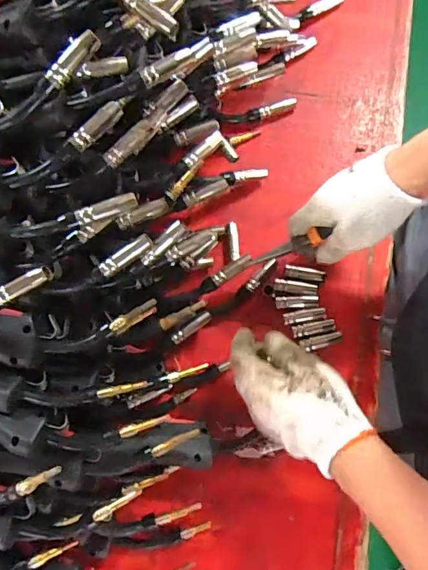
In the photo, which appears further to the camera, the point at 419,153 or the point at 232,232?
the point at 232,232

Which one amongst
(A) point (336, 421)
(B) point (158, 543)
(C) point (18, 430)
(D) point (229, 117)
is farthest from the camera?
(D) point (229, 117)

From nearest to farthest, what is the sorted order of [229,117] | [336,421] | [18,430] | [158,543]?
[336,421] → [18,430] → [158,543] → [229,117]

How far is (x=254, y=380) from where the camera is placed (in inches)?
16.71

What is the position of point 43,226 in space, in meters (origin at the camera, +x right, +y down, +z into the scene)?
(-0.144, -0.049, 0.382)

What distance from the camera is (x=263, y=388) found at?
1.360 feet

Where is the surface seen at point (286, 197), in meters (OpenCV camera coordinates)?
(0.097, -0.116, 0.601)

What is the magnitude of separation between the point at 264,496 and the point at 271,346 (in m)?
0.20

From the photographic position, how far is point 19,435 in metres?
0.42

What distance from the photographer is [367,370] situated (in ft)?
1.82

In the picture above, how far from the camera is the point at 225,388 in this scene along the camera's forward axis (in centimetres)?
55.8

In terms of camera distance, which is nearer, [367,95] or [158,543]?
[158,543]

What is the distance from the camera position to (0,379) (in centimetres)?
43.4

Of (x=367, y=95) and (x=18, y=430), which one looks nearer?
(x=18, y=430)

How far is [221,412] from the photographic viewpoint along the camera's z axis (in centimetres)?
54.7

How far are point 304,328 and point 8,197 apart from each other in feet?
1.17

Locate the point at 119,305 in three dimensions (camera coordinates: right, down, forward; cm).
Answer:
(-10.5, 2.3, 50.6)

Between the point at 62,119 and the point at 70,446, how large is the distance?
300 mm

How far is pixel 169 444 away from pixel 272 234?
30.1 cm

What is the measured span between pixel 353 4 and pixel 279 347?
52.3 cm

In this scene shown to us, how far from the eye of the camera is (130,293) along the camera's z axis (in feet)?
1.68

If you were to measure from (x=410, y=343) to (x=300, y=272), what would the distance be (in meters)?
0.15

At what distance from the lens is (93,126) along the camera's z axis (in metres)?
0.39
